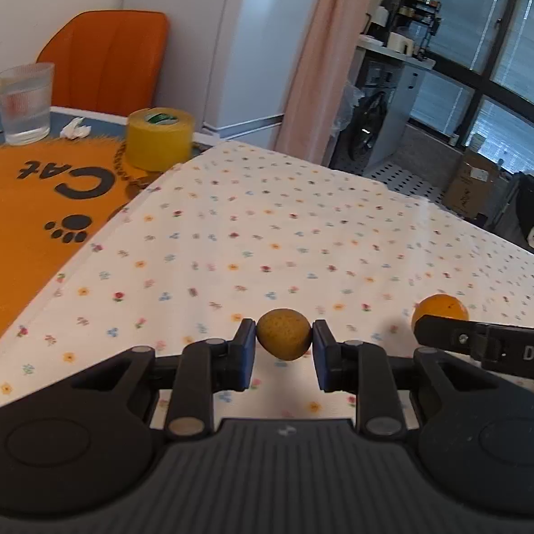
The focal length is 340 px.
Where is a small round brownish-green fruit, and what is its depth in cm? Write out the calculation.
Position in the image: (282, 330)
Edges: (284, 308), (284, 359)
Size in the image = 359 - 308 = 51 px
Actual size ≈ 2.3 cm
Depth = focal length * actual size / size in the image = 340 * 2.3 / 51 = 15.3 cm
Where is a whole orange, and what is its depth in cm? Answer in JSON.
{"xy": [443, 305], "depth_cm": 19.3}
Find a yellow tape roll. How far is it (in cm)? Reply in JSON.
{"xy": [159, 136], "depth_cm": 32.3}
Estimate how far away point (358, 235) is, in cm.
33.6
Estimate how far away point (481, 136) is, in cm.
223.6
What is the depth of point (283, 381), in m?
0.193
